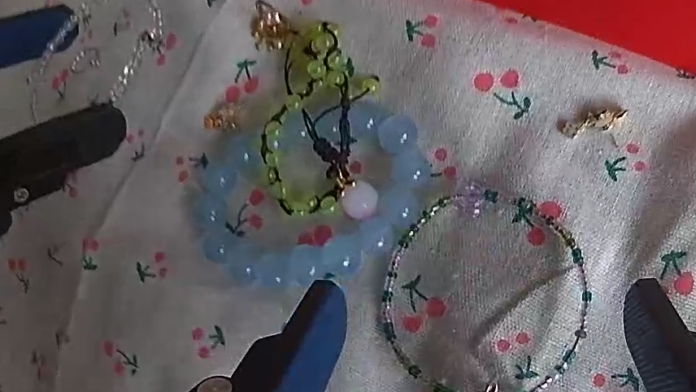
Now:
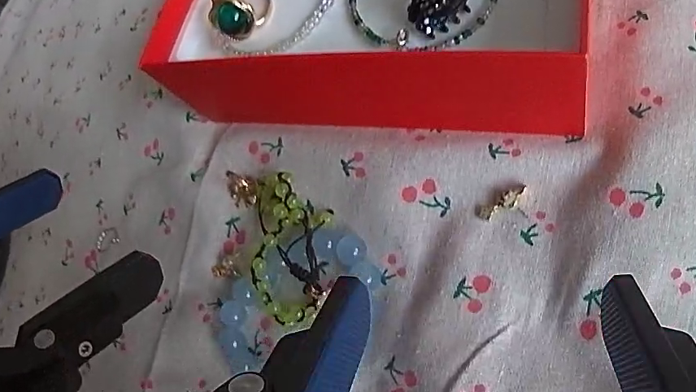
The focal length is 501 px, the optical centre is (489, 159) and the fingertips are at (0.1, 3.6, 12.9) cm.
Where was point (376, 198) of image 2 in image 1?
[440, 75]
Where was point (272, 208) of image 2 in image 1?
[305, 64]
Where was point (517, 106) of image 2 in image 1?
[649, 12]
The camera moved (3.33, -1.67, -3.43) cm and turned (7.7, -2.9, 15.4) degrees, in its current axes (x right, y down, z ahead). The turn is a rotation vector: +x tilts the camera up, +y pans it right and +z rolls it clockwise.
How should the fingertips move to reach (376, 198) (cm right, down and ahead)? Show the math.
Match in image 1: (440, 75)
Lens distortion: small
Corrected for the turn = (440, 75) rotated by (-7.7, 2.9, -15.4) degrees = (454, 155)
Parallax in x = 454 - 376 = 78 px
Pixels from centre = 454 - 489 = -35 px
Depth = (focal length * move right - pixels from centre * move ahead) / parallax = (501 * 3.33 - (-35) * (-3.43)) / 78 = (1668.33 - 120.05) / 78 = 1548.28 / 78 = 19.8 cm
Right of the camera = (x - centre x) * depth / focal length = (376 - 489) * 19.8 / 501 = -4.5 cm
Down from the camera = (y - centre y) * depth / focal length = (198 - 159) * 19.8 / 501 = 1.5 cm
Offset = (right, down, depth) - fingertips = (-4.5, 1.5, 19.8) - (0.1, 3.6, 12.9) = (-4.6, -2.1, 6.9) cm
Between the fingers? no
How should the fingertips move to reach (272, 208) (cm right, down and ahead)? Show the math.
Match in image 1: (305, 64)
Lens distortion: too large to triangulate
Estimated depth: about 19.8 cm
Right of the camera: about -9.2 cm
Down from the camera: about 2.1 cm
Offset = (right, down, depth) - fingertips = (-9.2, 2.1, 19.8) - (0.1, 3.6, 12.9) = (-9.3, -1.5, 6.9) cm
Between the fingers? no
